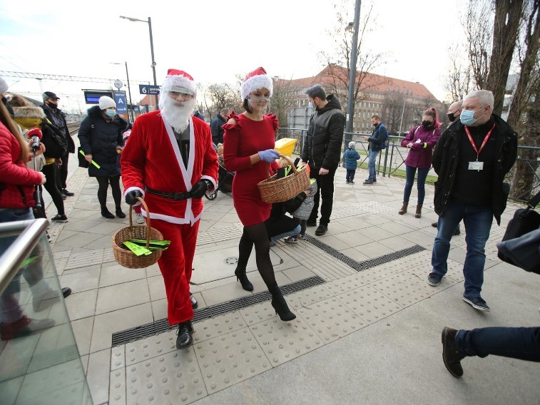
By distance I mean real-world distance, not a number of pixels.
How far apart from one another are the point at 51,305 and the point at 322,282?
2.45m

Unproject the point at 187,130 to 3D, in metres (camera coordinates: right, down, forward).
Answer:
(-0.61, -0.54, 2.25)

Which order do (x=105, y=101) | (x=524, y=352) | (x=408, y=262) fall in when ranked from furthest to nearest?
(x=105, y=101)
(x=408, y=262)
(x=524, y=352)

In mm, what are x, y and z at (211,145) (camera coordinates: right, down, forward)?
(-486, -479, 2522)

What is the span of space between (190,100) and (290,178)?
96 centimetres

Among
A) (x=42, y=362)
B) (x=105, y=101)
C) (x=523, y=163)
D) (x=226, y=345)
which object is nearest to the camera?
(x=42, y=362)

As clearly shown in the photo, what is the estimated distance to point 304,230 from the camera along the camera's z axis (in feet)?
14.7

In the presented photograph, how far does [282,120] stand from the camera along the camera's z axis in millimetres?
28012

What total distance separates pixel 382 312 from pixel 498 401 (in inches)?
38.9

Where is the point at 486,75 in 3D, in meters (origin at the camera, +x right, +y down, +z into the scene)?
(7.05, -4.15, 9.68)

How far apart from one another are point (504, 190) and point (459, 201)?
1.18 ft

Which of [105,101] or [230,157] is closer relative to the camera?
[230,157]

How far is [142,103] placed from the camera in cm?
7856

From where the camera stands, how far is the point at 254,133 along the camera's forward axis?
2.50 meters

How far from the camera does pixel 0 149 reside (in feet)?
6.65

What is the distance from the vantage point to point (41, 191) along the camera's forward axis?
3.34 m

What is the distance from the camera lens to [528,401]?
6.18ft

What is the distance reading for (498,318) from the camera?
106 inches

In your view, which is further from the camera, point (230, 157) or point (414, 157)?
point (414, 157)

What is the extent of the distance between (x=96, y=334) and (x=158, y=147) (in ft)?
5.24

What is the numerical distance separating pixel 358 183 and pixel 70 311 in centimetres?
736

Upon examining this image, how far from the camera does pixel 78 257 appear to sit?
383 centimetres

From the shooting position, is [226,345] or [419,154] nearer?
[226,345]
